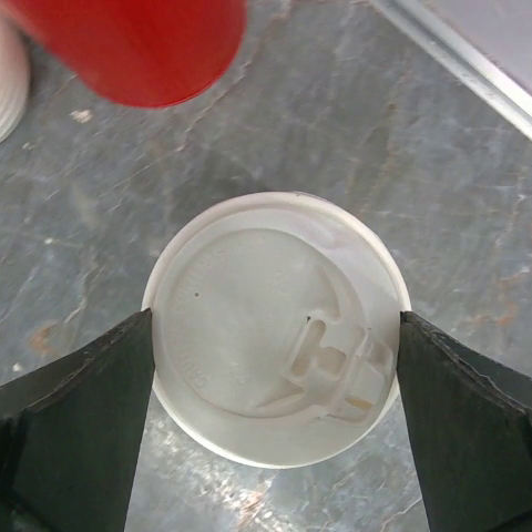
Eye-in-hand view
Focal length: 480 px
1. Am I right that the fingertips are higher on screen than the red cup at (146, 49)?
No.
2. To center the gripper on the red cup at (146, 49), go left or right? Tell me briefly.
That's left.
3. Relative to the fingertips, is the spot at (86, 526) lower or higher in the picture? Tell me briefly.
In the picture, the spot at (86, 526) appears lower than the fingertips.
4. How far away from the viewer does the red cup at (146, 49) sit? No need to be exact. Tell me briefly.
The red cup at (146, 49) sits about 201 mm away.
